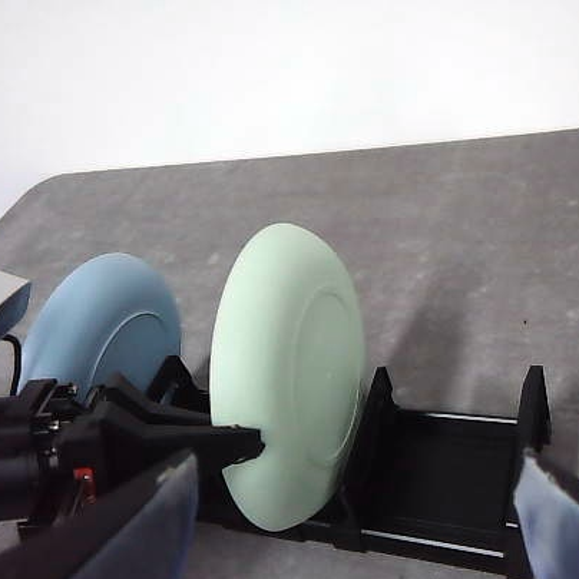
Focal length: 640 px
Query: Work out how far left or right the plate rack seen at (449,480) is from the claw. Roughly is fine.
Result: That's 7 centimeters right.
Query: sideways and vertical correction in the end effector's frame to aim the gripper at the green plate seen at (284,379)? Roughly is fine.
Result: You'd move 4 centimeters left and 7 centimeters down.
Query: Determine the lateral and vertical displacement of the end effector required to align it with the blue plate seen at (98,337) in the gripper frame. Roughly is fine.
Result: Move the gripper 18 centimeters left and 8 centimeters down.
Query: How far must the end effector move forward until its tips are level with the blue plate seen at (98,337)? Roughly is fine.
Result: About 30 centimeters.
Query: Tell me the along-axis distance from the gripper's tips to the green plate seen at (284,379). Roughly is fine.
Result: That'd be 21 centimeters.
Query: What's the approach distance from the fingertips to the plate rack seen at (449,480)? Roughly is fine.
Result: Close to 29 centimeters.
